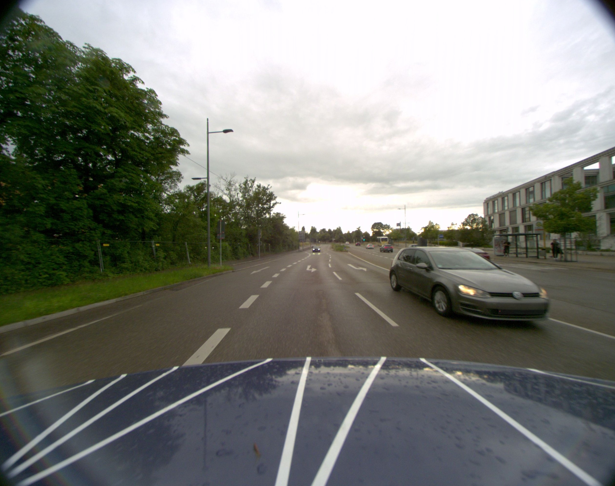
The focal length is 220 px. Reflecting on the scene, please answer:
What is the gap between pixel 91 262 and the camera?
1165 cm

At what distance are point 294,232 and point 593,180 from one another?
61206 mm

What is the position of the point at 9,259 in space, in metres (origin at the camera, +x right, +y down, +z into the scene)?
(-11.34, 0.65, 8.50)

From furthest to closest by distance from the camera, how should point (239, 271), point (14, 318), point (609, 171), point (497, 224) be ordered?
point (497, 224) > point (609, 171) > point (239, 271) > point (14, 318)

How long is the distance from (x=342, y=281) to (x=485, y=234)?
47337mm

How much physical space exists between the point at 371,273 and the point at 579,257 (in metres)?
23.7

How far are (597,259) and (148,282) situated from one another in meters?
33.8

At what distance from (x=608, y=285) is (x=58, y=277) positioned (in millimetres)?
23856

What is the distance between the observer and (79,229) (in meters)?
10.3

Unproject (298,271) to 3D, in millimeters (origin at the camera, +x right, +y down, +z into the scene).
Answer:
(-610, 1877, 14307)

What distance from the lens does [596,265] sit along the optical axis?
15.3 metres

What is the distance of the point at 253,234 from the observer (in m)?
31.9

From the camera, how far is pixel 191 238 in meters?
19.6

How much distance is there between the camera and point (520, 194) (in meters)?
49.7

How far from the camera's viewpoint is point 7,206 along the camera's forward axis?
8445 mm

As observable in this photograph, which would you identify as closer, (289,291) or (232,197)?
(289,291)

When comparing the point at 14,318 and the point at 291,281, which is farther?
the point at 291,281

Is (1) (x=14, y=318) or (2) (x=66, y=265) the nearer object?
(1) (x=14, y=318)

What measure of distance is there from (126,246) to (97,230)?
1.86m

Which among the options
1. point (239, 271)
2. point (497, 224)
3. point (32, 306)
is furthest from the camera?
point (497, 224)

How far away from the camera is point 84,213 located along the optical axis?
10.3m

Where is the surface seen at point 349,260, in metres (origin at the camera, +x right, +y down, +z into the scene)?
(4.38, 1.84, 22.99)

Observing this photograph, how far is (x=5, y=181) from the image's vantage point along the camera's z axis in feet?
27.1
